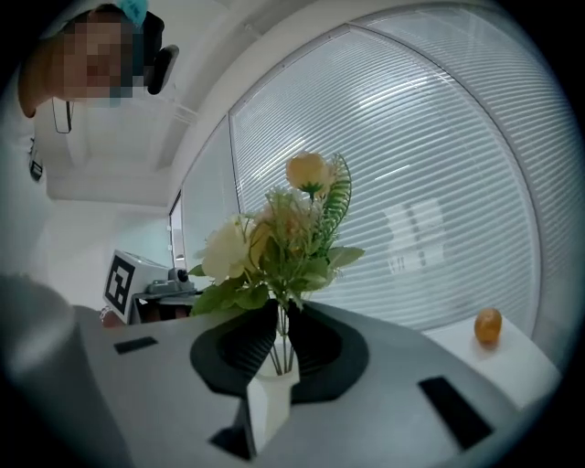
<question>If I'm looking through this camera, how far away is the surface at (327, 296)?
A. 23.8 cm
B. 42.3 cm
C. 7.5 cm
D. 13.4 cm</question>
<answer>B</answer>
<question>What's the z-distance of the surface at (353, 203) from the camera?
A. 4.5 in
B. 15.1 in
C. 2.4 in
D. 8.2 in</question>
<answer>B</answer>
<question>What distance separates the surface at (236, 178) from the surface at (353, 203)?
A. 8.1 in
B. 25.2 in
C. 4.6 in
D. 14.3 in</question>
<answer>B</answer>
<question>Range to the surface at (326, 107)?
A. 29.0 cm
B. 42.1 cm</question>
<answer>B</answer>
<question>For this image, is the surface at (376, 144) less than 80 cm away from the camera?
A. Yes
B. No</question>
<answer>A</answer>
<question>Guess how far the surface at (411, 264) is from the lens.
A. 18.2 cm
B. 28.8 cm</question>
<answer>B</answer>
